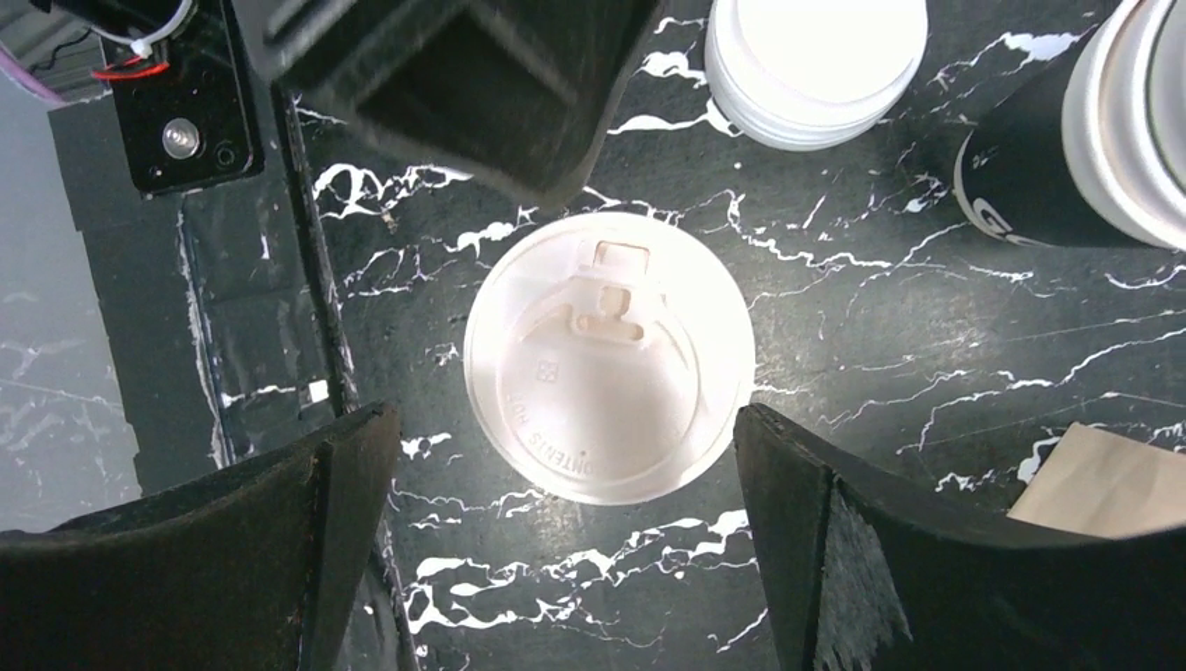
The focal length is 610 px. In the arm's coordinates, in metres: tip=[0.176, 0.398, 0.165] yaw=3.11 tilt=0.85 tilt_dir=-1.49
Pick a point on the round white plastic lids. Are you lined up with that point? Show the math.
Round white plastic lids: at (816, 65)
Where the gripper would land if it went straight down: (577, 400)
Offset right in the picture ~ 0.085 m
Offset up in the picture ~ 0.124 m
Picture right, in the arm's axes = (cos(yaw), sin(yaw)) = (cos(3.11), sin(3.11)) = (-1.000, 0.032)
Picture up, in the arm's axes = (-sin(yaw), cos(yaw)) = (-0.032, -1.000)
Move = offset right * picture right + offset up * picture up = 0.085 * (-1.000, 0.032) + 0.124 * (-0.032, -1.000) = (-0.089, -0.121) m
Target = tip + move = (0.176, 0.398) + (-0.089, -0.121) = (0.087, 0.277) m
Length of the move = sqrt((-0.089)**2 + (-0.121)**2) = 0.150 m
Lined up (within 0.02 m)? 0.150 >= 0.02, so no
